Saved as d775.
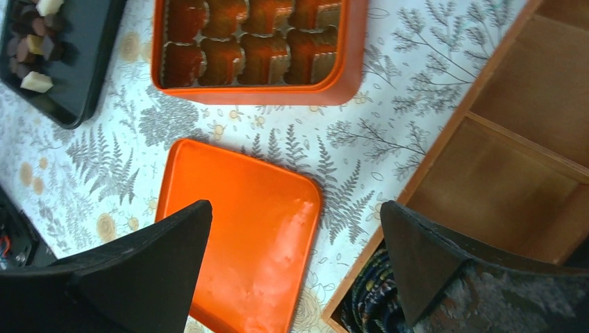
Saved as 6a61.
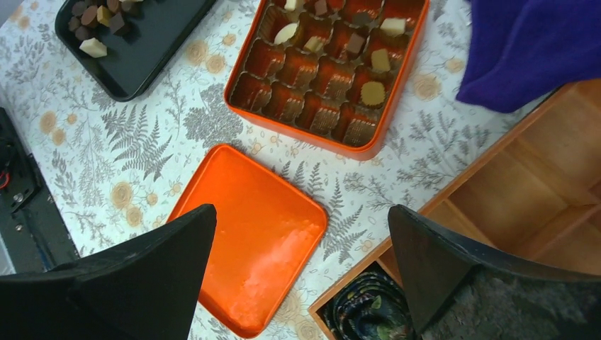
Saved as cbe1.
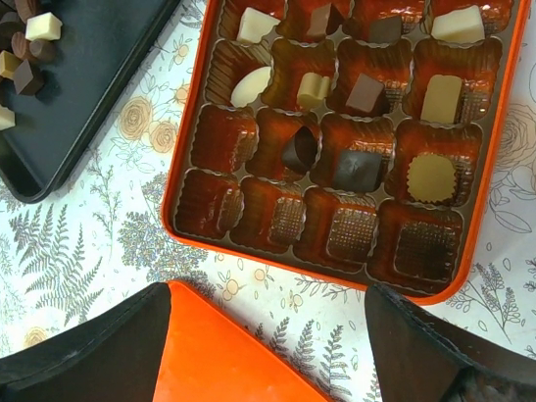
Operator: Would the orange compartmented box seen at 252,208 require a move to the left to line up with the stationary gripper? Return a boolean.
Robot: false
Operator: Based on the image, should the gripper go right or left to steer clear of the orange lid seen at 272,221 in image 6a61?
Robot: right
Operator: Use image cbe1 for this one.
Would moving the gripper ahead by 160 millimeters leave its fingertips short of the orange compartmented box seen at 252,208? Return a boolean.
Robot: false
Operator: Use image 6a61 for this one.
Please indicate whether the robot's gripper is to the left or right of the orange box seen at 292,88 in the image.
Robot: right
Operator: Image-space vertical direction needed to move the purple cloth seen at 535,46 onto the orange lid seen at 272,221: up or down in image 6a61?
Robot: down
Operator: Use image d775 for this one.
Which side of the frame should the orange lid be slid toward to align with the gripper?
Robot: right
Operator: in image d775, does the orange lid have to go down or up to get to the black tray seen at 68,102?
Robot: up
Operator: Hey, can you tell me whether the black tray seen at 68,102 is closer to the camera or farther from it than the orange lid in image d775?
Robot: farther
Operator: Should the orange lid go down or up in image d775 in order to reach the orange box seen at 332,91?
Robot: up
